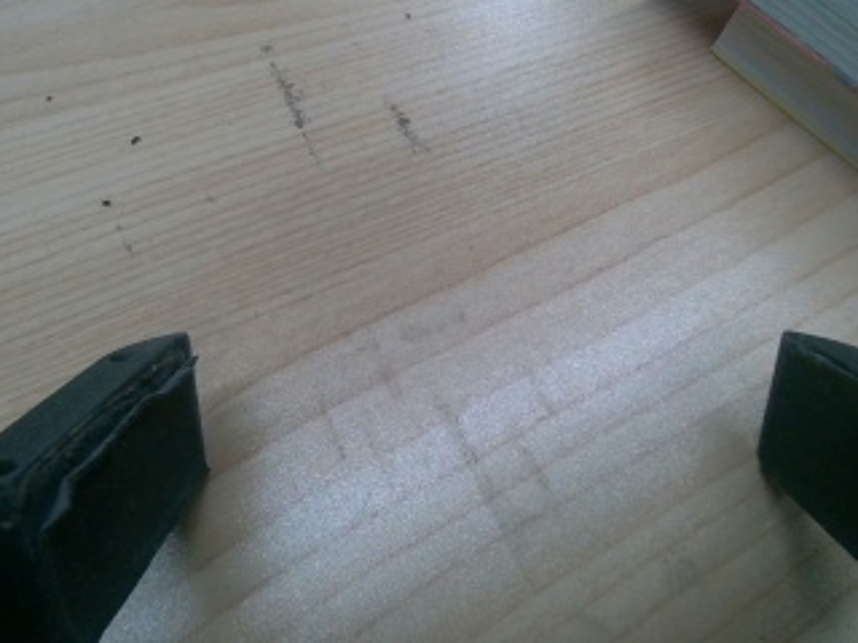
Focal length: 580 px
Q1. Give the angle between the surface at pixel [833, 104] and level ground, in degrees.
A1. 73

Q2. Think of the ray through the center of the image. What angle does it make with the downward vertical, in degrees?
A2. 26

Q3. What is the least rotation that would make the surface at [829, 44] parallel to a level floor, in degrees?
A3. 85

